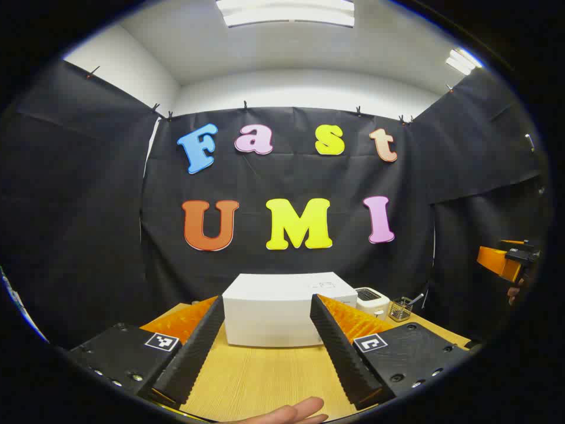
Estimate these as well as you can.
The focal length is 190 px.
Point (296,99) and point (228,138) differ in depth, and the closer of them is point (228,138).
A straight line from point (126,206) to point (228,138) would be 71cm long.
The real-world distance between point (400,206) and point (340,236) is approximately 42cm.
Between point (398,96) and point (400,206), the one more in the foreground is point (400,206).
Measured from the camera, point (126,206) is 70cm away.
